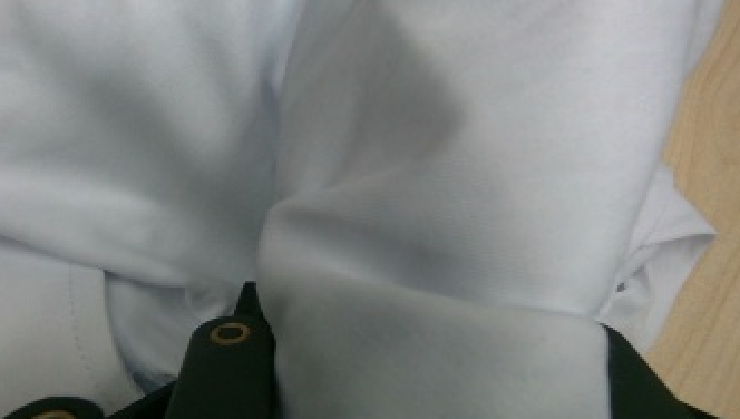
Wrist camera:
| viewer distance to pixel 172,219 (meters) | 0.10 |
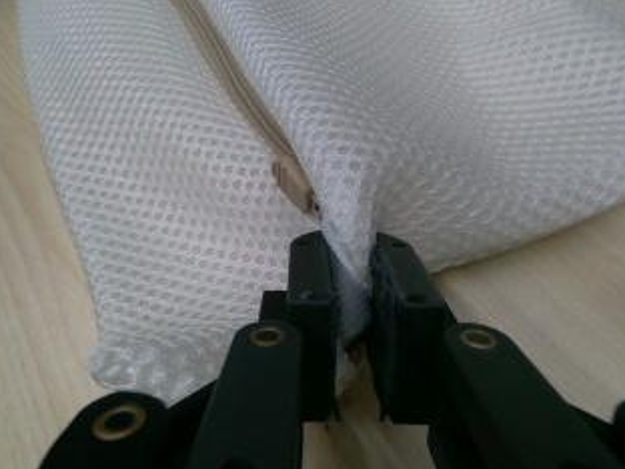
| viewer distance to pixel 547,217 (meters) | 0.10 |
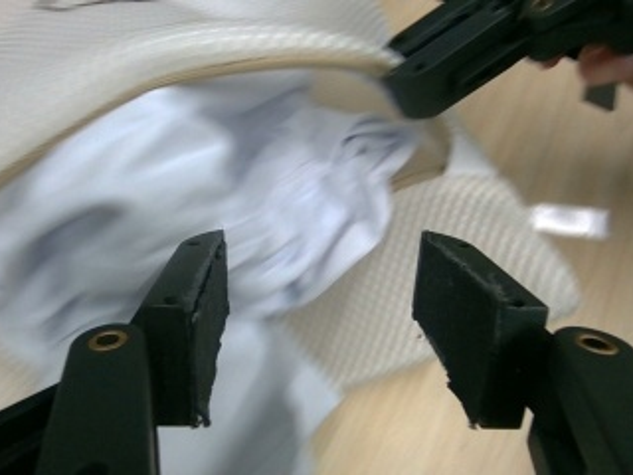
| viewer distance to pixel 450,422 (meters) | 0.18 |
